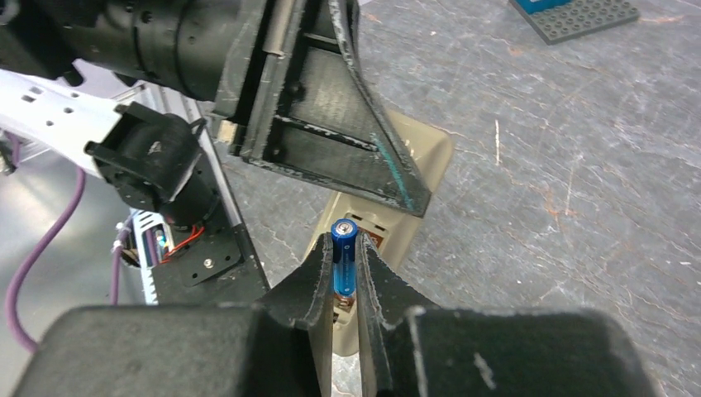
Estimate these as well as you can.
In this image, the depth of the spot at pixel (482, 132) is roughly 43.8 cm.
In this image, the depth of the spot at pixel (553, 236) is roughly 35.7 cm.
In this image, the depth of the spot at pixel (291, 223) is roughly 41.7 cm.
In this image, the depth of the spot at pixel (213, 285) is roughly 39.0 cm.
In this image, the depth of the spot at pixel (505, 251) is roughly 35.8 cm.
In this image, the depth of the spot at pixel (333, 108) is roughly 16.5 cm.
